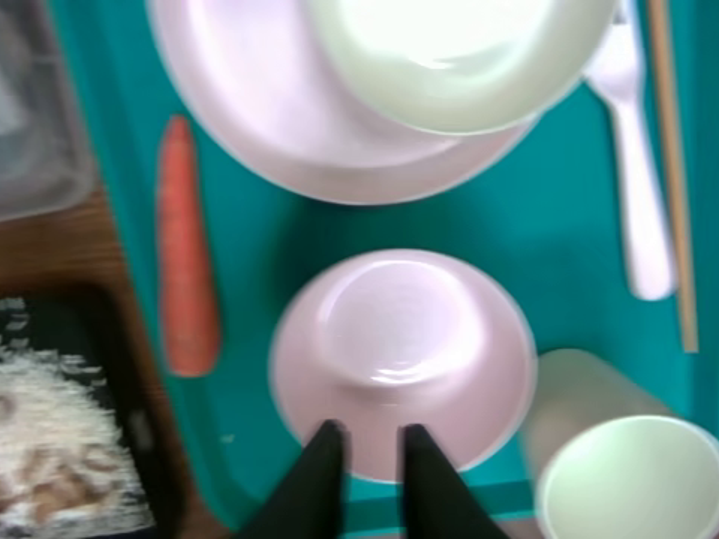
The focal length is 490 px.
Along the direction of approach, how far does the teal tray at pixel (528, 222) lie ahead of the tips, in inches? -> It's 6.5 inches.
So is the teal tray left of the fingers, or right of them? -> Pretty sure it's right.
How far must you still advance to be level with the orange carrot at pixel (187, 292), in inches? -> The orange carrot is 5.5 inches ahead.
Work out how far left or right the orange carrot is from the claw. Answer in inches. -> Just about 3.6 inches to the left.
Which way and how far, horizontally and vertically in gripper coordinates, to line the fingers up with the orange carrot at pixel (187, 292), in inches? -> Shift 3.6 inches to the left and 1.7 inches down.
